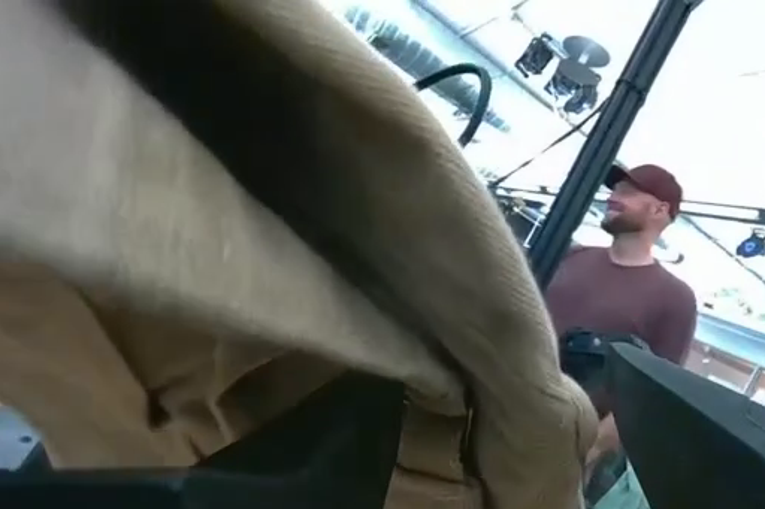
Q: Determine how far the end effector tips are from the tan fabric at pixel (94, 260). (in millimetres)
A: approx. 78 mm
